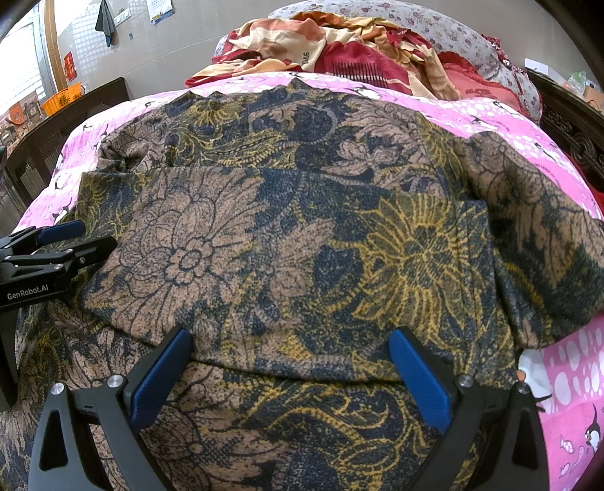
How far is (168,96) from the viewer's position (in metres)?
0.27

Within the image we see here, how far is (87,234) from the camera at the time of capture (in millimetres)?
166

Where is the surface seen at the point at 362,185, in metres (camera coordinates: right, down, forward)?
(0.037, -0.037, 0.141)

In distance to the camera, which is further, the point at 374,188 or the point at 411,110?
the point at 411,110

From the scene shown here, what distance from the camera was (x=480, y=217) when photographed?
12.0cm

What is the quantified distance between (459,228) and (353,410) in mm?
116

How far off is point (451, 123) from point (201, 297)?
0.33 metres

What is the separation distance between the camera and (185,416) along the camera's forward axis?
0.07m

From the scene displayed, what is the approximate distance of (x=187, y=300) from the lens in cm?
11.2

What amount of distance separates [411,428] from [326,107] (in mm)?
231

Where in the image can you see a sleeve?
(534, 236)

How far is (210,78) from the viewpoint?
33.6cm

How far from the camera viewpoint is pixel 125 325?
9.9 cm

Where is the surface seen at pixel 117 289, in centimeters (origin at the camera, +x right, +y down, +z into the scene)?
(-11.2, 2.5, 11.3)

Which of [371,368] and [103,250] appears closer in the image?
[371,368]

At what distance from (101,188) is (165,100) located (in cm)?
15.8

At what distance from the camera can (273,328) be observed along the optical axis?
4.05 inches

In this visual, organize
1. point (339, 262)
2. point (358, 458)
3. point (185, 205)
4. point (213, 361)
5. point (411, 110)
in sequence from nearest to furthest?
point (358, 458), point (213, 361), point (339, 262), point (185, 205), point (411, 110)
